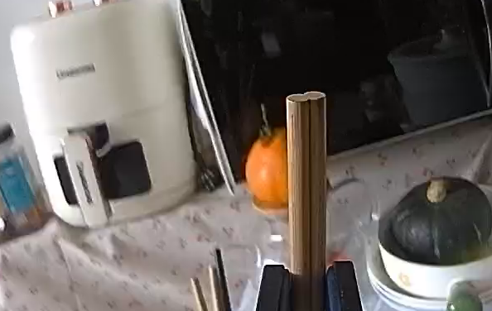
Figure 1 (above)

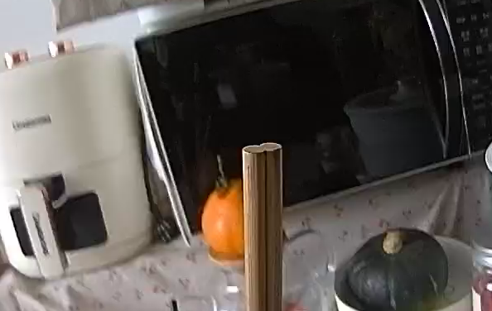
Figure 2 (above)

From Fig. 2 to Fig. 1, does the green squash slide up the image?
yes
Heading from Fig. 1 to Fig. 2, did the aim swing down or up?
up
